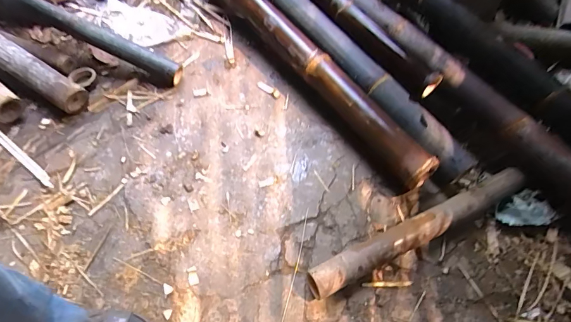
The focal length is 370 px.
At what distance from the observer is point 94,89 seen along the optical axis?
1189mm

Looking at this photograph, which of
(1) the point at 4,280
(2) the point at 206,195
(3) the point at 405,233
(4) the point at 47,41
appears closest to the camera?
(1) the point at 4,280

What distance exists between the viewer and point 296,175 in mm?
1041

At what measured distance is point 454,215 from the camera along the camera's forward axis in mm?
934

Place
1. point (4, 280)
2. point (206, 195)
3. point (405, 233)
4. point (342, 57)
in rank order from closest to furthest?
point (4, 280), point (405, 233), point (206, 195), point (342, 57)

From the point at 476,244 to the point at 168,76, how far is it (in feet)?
3.324

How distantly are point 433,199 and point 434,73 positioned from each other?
34.8cm

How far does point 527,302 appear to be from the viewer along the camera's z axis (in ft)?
3.004

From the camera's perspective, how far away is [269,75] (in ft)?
4.153

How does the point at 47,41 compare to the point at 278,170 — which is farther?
the point at 47,41

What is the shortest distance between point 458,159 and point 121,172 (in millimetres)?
907

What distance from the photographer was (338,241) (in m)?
0.943

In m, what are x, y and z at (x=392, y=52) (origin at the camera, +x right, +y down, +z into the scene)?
(0.323, -0.325, 1.129)

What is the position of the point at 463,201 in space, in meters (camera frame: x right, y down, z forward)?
(0.456, 0.103, 0.958)

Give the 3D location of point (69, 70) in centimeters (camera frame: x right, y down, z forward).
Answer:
(-69.1, -28.8, 119.6)

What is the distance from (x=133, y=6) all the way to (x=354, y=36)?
83.1 cm

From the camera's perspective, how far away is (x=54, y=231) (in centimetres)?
94.4

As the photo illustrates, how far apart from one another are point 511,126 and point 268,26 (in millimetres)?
761

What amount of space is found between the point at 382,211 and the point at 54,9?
1.160 m

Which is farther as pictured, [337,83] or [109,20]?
[109,20]

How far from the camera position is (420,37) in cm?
111.4

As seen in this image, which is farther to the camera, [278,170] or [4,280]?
[278,170]

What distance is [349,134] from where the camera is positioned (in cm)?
108.3
